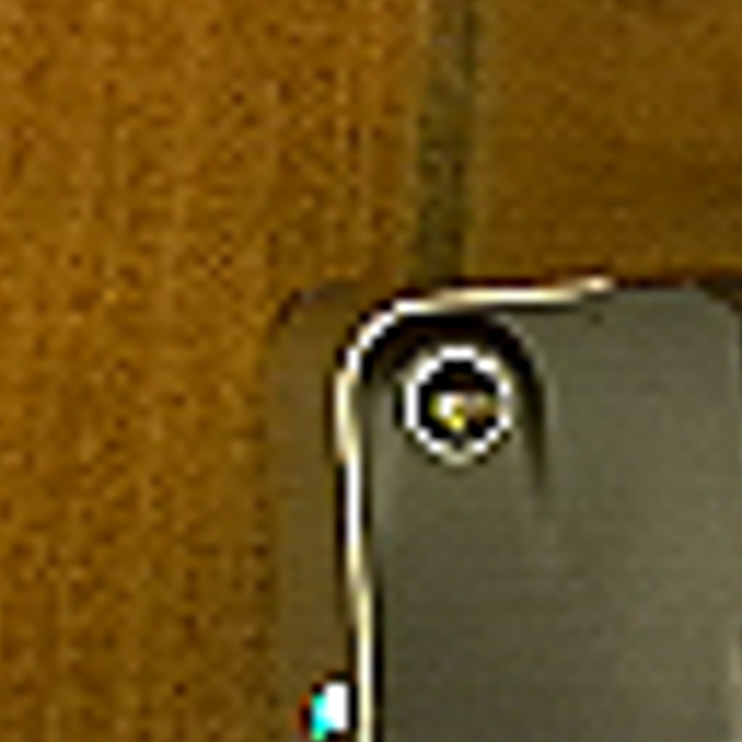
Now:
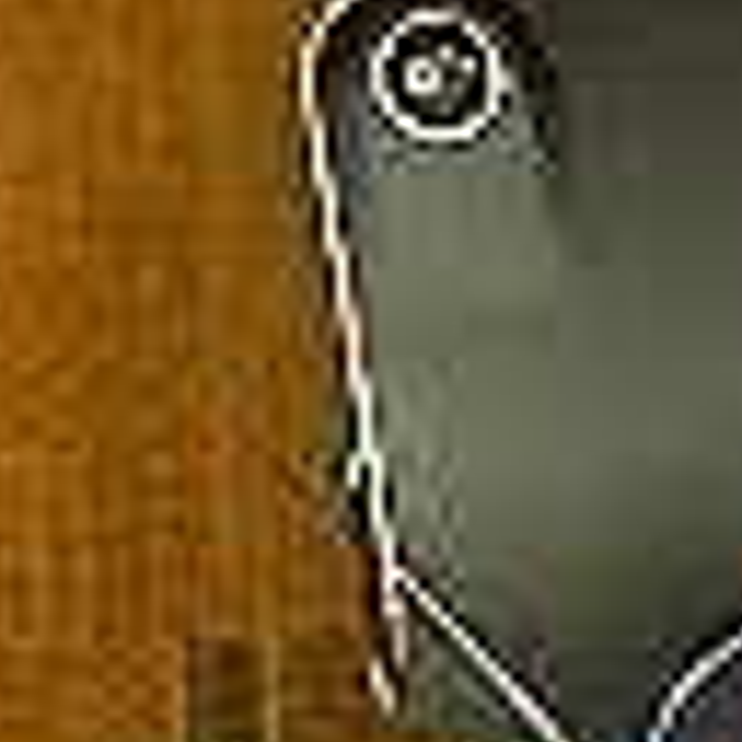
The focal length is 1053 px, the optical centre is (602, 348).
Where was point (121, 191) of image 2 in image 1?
[71, 354]
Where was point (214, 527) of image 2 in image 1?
[117, 682]
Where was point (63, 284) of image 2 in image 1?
[0, 438]
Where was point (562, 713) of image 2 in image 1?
out of view
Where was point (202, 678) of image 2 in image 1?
out of view
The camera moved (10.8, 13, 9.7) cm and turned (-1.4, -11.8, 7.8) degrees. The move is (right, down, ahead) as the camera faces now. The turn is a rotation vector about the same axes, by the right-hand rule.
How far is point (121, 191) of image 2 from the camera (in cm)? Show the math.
Same point in image 1: (71, 354)
Lens distortion: small
Corrected for the turn = (71, 354) rotated by (1.4, 11.8, -7.8) degrees = (324, 381)
Disparity in x = 324 − 121 = 203 px
Pixels from centre = 324 − 602 = -278 px
Depth = (focal length × move right − pixels from centre × move ahead) ÷ disparity = (1053 × 10.8 − (-278) × 9.7) ÷ 203 = (11372.4 − (-2696.6)) ÷ 203 = 14069 ÷ 203 = 69.3 cm
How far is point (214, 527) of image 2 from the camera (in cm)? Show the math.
Same point in image 1: (117, 682)
Lens distortion: small
Corrected for the turn = (117, 682) rotated by (1.4, 11.8, -7.8) degrees = (405, 678)
Disparity in x = 405 − 214 = 191 px
Pixels from centre = 405 − 602 = -197 px
Depth = (focal length × move right − pixels from centre × move ahead) ÷ disparity = (1053 × 10.8 − (-197) × 9.7) ÷ 191 = (11372.4 − (-1910.9)) ÷ 191 = 13283.3 ÷ 191 = 69.5 cm
